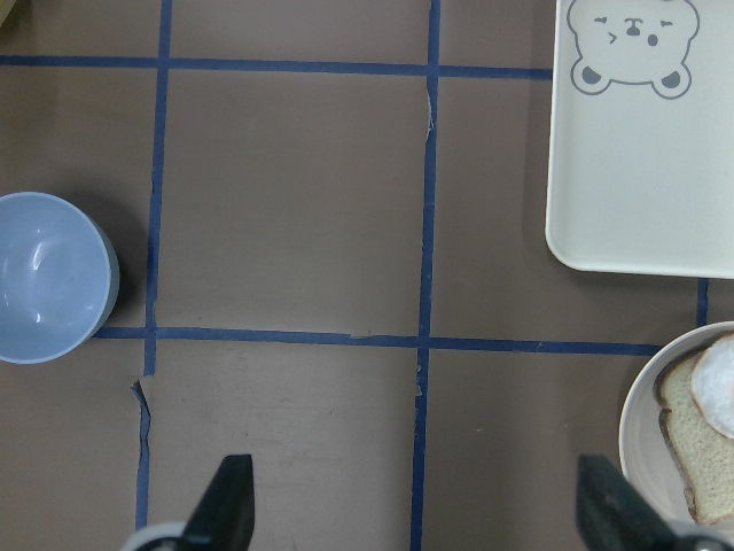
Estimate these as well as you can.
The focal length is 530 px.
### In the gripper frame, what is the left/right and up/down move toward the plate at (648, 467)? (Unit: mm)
Right 226 mm / down 136 mm

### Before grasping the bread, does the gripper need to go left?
No

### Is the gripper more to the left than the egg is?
Yes

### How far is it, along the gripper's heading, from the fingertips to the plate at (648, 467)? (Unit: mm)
280 mm

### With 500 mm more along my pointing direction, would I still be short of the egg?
No

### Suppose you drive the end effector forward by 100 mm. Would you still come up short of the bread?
Yes

